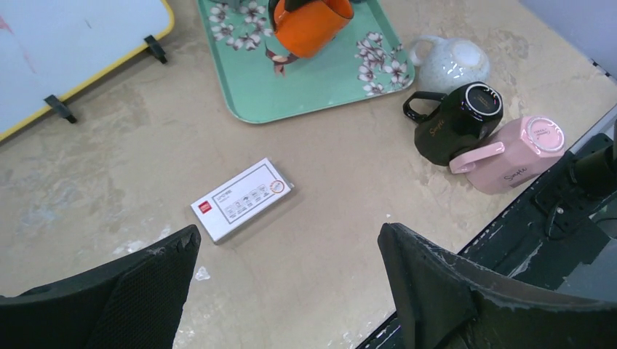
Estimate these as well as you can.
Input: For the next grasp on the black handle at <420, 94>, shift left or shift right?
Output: right
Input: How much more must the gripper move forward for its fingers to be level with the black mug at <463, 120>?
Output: about 23 cm
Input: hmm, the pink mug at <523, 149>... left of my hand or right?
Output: right
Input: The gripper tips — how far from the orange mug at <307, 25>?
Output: about 35 cm
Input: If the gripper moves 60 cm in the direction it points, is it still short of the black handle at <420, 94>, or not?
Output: no
